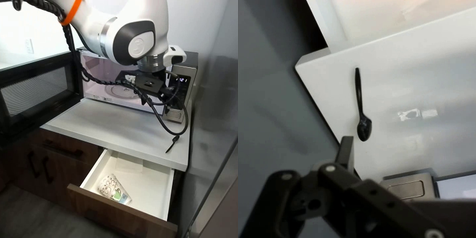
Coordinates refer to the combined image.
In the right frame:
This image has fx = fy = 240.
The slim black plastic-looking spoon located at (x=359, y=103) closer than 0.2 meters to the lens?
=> no
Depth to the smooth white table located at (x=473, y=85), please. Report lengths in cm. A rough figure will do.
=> about 36 centimeters
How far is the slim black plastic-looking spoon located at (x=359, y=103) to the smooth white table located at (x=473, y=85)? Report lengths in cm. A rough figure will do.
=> about 18 centimeters
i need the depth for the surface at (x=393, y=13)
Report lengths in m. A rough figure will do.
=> about 0.44 meters
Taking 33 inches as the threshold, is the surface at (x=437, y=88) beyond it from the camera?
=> no
